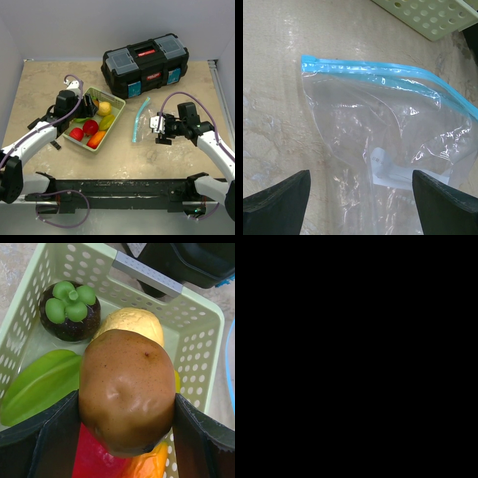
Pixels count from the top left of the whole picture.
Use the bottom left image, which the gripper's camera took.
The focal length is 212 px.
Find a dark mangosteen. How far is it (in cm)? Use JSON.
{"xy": [70, 311], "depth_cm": 20.0}
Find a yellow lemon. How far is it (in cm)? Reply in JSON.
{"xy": [133, 321], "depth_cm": 22.2}
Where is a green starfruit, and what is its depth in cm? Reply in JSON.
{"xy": [38, 387], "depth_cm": 19.6}
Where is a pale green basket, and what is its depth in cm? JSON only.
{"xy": [203, 309], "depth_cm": 24.9}
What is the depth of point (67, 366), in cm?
20.9
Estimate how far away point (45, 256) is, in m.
0.191
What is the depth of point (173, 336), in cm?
31.7
